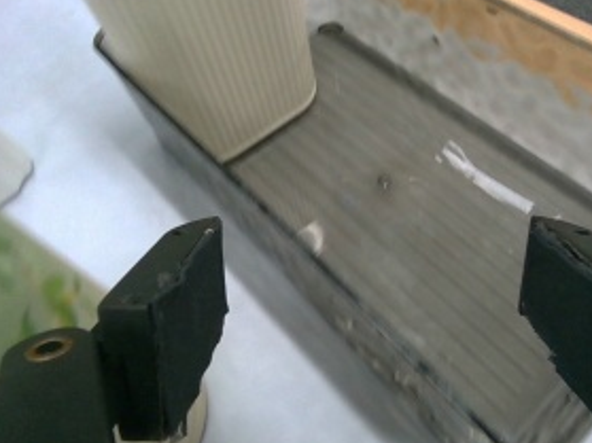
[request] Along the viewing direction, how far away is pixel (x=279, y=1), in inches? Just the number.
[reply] 8.8
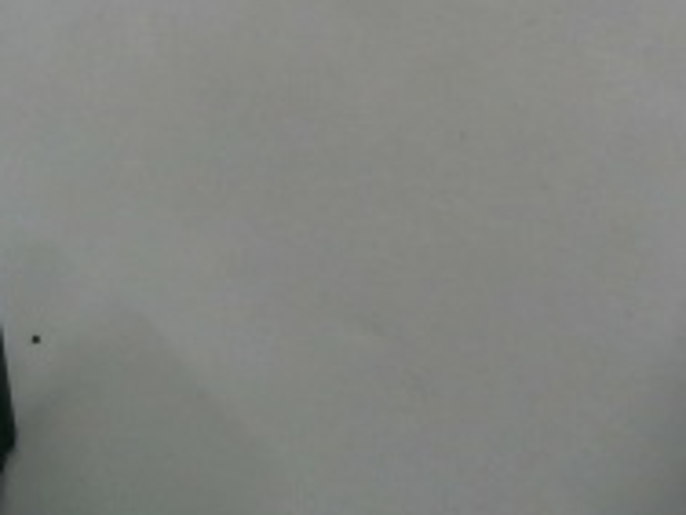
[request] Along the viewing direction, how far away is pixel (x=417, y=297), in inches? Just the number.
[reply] 4.1
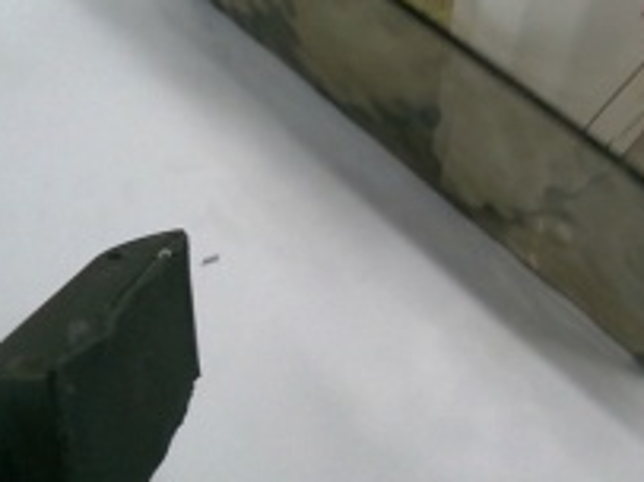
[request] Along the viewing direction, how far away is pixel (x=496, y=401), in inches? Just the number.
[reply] 8.1
